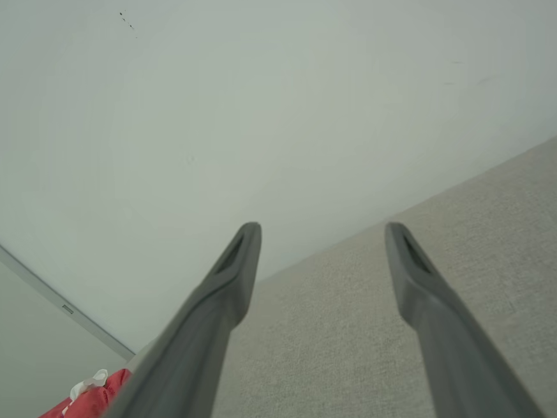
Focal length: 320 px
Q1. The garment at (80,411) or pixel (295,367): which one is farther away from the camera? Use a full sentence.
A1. Given the garment at (80,411) and pixel (295,367), the farther one from the lens is the garment at (80,411).

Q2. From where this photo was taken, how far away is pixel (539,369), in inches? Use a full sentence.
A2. Measured from the camera, pixel (539,369) is 6.8 inches away.

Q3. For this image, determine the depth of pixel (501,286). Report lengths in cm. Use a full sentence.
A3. Measured from the camera, pixel (501,286) is 23.3 centimeters away.

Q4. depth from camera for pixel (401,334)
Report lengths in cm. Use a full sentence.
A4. The distance between the lens and pixel (401,334) is 26.4 centimeters.

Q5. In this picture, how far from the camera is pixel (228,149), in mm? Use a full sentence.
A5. From where the picture was taken, pixel (228,149) is about 654 millimeters away.

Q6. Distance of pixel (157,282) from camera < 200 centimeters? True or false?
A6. True.

